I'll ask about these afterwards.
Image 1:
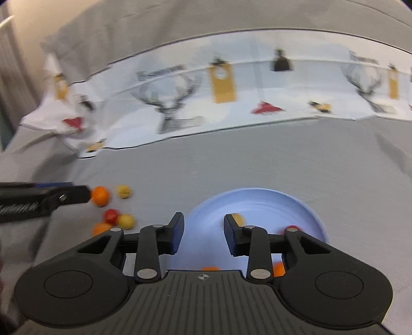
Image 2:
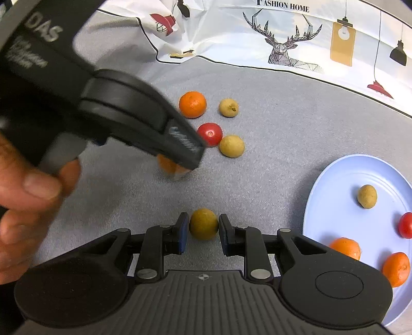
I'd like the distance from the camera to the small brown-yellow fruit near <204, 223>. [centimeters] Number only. 13.5
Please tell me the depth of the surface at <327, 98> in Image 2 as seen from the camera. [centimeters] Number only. 26.4
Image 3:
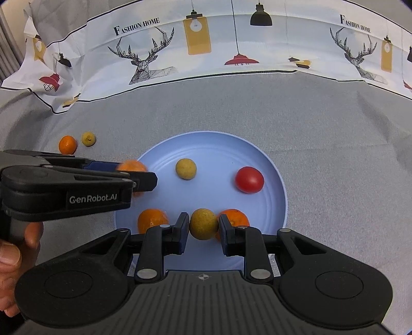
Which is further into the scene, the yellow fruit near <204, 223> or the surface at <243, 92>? surface at <243, 92>
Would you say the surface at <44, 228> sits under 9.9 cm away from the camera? no
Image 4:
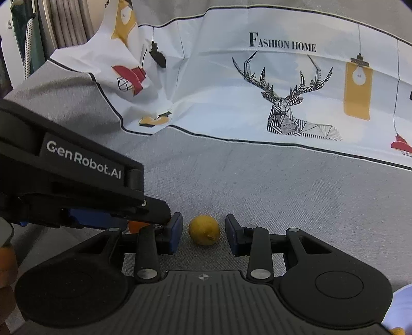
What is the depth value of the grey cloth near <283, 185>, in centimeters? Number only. 20.0
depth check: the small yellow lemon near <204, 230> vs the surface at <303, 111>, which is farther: surface at <303, 111>
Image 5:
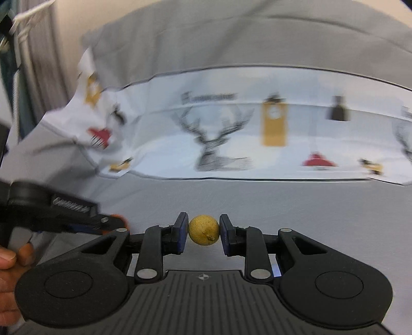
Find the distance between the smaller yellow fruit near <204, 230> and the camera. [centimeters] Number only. 12.4
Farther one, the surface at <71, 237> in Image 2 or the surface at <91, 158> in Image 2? surface at <91, 158> in Image 2
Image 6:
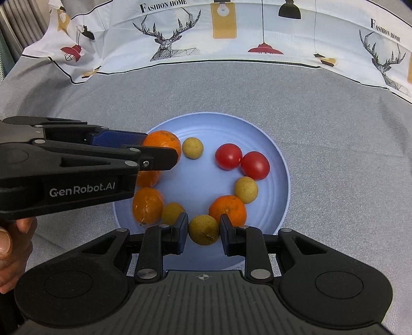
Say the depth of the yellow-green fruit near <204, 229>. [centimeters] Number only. 12.8
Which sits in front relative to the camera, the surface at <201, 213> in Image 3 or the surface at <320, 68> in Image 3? surface at <201, 213> in Image 3
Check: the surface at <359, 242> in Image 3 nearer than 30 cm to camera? yes
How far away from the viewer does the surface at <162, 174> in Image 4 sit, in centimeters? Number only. 22.9
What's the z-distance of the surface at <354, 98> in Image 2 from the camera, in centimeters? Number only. 25.8
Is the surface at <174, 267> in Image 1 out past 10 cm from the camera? yes
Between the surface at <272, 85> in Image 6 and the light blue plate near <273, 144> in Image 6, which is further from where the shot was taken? surface at <272, 85> in Image 6
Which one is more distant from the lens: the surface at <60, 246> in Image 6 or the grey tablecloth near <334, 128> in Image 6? grey tablecloth near <334, 128> in Image 6
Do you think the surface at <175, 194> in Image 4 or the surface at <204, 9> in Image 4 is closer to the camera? surface at <175, 194> in Image 4
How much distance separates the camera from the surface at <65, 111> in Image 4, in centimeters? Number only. 20.0
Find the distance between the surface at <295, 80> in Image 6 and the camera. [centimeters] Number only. 30.0
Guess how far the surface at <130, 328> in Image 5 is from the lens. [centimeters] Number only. 3.3
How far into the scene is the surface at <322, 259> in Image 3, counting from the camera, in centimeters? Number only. 5.8
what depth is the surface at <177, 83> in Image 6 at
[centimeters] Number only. 33.6
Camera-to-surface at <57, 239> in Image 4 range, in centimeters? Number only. 17.4
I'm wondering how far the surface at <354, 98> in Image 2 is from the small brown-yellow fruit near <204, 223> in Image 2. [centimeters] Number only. 35.4
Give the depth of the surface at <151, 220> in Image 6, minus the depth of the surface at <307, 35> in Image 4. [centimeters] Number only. -5.0
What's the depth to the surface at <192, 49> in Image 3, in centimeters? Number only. 43.4
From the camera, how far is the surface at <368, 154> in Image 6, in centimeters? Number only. 21.2
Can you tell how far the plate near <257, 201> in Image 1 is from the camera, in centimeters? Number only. 26.9
